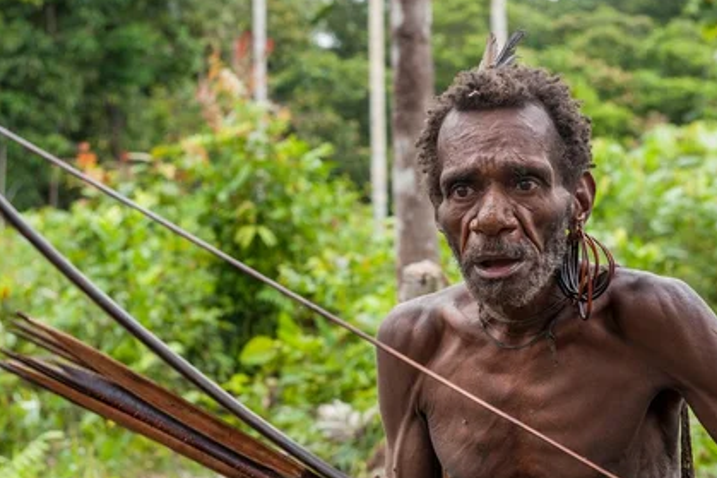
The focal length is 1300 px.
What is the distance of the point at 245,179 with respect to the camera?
7395 mm

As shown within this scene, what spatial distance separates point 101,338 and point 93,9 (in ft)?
59.9

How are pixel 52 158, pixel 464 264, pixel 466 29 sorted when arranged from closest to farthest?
pixel 52 158 < pixel 464 264 < pixel 466 29

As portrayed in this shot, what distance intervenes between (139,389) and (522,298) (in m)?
0.75

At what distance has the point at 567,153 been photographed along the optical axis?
2392mm

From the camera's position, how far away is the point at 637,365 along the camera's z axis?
2381mm

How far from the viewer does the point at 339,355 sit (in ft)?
18.1

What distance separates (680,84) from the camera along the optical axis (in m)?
26.8

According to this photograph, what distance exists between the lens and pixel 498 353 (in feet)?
8.16

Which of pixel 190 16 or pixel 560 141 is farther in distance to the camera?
pixel 190 16

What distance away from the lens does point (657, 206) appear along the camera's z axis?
8925 mm

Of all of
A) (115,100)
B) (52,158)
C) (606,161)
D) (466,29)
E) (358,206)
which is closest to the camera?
(52,158)

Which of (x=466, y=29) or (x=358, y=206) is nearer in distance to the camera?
(x=358, y=206)

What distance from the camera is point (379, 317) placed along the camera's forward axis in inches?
202

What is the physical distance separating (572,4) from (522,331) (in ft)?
103

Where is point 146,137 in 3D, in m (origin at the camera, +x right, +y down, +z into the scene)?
(-4.14, -1.97, 25.43)

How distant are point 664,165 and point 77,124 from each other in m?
16.5

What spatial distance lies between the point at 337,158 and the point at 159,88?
3790mm

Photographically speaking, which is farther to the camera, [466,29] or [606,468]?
[466,29]

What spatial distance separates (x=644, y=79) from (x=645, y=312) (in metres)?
25.8

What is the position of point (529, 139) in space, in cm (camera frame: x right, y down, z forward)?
(30, -18, 232)

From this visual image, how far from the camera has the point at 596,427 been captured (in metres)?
2.38

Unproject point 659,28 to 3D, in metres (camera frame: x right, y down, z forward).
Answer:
(6.98, -4.87, 30.45)
